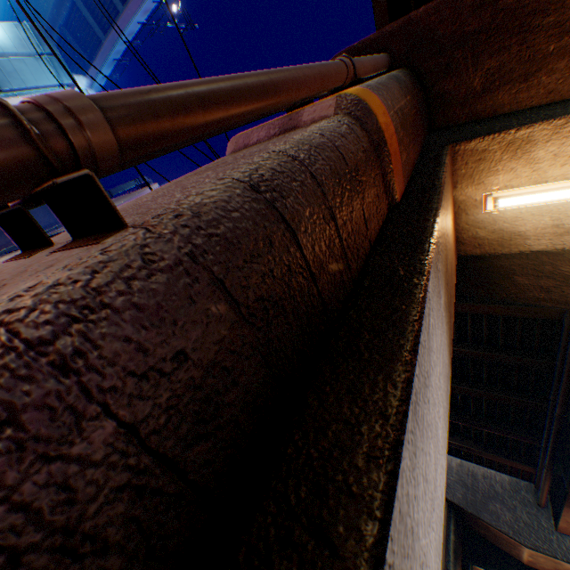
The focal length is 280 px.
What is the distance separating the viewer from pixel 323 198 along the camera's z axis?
1359 mm

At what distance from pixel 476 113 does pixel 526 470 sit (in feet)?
43.0

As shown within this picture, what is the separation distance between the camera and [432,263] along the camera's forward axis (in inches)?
61.5

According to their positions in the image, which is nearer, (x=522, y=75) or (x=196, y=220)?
(x=196, y=220)

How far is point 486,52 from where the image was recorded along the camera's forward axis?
3.38m

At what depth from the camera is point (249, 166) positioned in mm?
1198

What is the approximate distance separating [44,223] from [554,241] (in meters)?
19.3

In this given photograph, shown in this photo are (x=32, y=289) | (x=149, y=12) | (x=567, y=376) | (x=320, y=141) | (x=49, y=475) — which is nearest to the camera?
(x=49, y=475)

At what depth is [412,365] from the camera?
3.45 feet

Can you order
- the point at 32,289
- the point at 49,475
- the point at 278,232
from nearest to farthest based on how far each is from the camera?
the point at 49,475 < the point at 32,289 < the point at 278,232

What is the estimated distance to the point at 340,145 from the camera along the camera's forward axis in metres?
1.67

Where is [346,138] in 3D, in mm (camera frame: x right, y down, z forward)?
(377, -905, 1760)

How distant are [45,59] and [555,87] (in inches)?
700

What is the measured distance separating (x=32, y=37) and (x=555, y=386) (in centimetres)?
2220

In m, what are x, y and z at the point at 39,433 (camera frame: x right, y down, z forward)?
(-0.41, 0.25, 0.47)

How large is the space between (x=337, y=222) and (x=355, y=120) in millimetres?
1043

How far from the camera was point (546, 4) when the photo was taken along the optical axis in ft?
9.55

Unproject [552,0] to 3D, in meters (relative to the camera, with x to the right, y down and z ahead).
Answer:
(2.70, -2.87, 2.87)

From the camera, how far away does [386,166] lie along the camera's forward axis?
219 centimetres

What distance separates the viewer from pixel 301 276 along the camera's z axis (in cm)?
113

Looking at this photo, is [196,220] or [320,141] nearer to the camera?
[196,220]

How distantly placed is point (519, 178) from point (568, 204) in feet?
1.92

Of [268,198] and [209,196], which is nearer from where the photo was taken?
[209,196]
